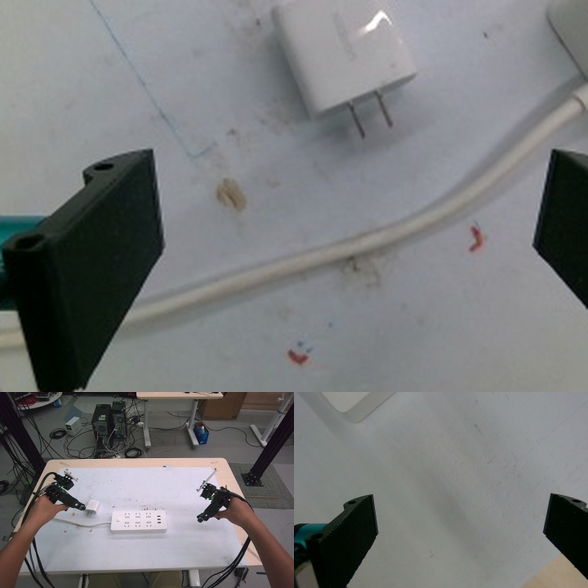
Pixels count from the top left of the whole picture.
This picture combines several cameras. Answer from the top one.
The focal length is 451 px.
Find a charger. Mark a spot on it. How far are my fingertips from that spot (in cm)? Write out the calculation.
Where the fingertips would meet: pixel (347, 195), depth ≈ 11.4 cm
Charger: pixel (347, 42), depth ≈ 18.1 cm
Ahead = object depth - fingertip depth = 18.1 - 11.4 = 6.7 cm
Right of the fingertips ≈ 0.6 cm
Down from the fingertips ≈ -5.7 cm
Distance = sqrt(ahead^2 + right^2 + down^2) = sqrt(6.7^2 + 0.6^2 + (-5.7)^2) = 8.8 cm
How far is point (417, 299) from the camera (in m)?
0.204
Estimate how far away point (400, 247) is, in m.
0.205
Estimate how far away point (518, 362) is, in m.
0.203
